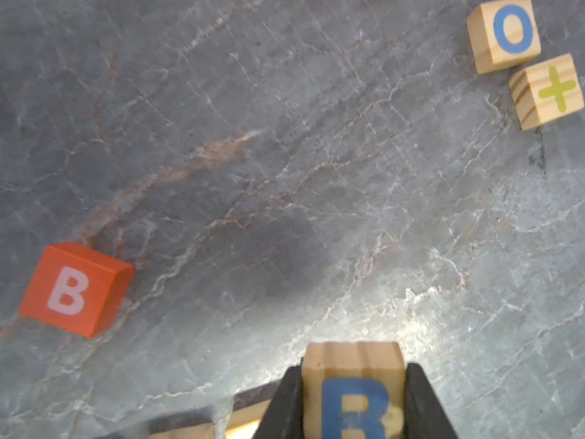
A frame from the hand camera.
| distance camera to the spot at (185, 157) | 0.155 m. |
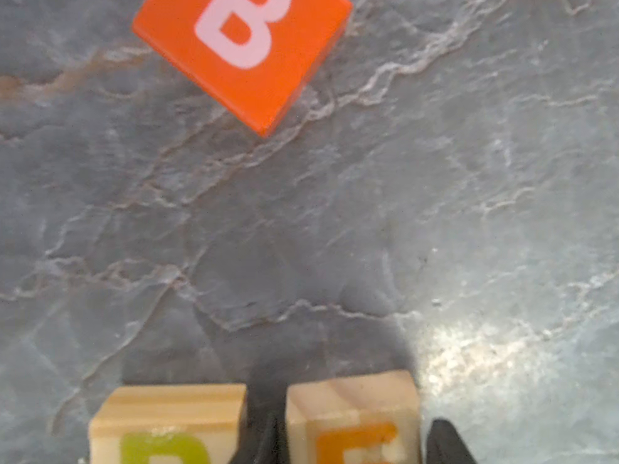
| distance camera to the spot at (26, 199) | 0.095 m. |
